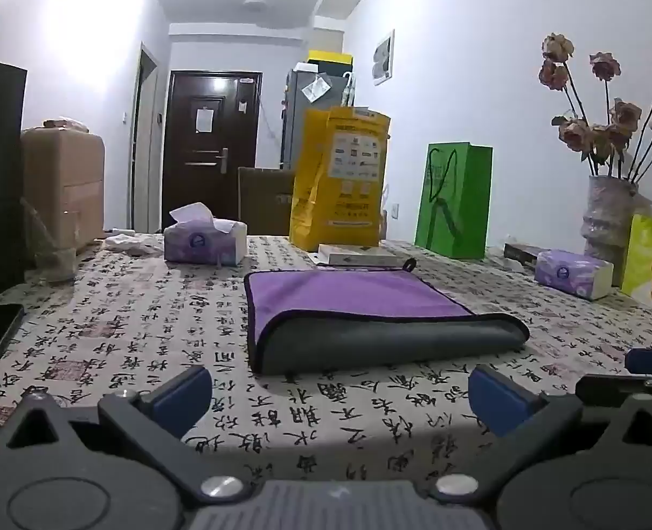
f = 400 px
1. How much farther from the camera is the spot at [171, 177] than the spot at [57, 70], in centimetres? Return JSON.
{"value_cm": 245.8}
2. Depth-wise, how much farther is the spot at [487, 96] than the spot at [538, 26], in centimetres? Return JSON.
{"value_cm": 34.8}
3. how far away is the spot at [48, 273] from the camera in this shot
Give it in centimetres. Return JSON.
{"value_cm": 48.9}
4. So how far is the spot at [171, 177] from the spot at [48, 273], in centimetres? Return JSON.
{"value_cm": 449.1}
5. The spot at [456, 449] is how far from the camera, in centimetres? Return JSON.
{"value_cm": 26.2}
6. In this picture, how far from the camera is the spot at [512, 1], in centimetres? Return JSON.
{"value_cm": 113.0}
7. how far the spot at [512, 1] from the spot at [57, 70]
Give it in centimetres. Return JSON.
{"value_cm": 280.3}
